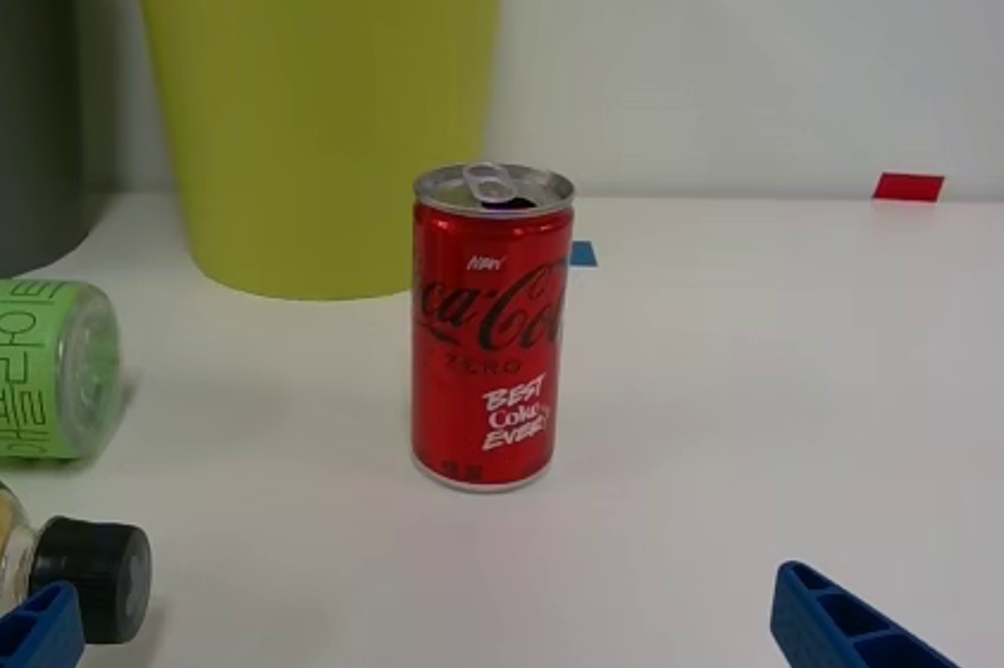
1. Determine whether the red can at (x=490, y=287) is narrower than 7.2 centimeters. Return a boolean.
True
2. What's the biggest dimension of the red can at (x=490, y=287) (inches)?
4.4 inches.
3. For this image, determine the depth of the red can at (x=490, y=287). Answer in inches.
11.3 inches.
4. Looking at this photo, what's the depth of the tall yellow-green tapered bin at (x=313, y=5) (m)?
0.398 meters.
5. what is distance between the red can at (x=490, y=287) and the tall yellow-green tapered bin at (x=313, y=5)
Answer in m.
0.180 meters.
